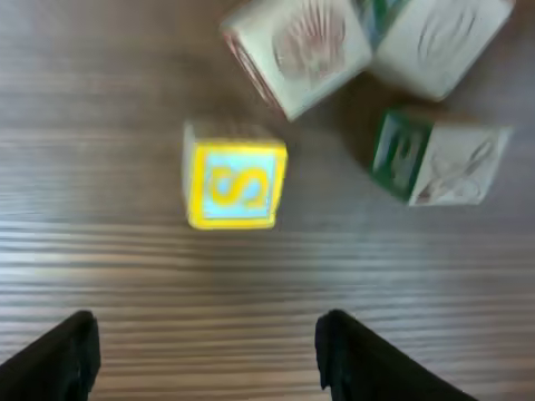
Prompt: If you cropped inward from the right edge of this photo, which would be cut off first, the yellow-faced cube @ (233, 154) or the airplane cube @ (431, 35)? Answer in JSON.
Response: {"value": "the airplane cube"}

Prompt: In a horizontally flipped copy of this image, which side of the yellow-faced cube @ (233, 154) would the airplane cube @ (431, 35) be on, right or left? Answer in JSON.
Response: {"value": "left"}

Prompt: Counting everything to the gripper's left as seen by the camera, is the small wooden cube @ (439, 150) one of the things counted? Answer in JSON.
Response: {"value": "no"}

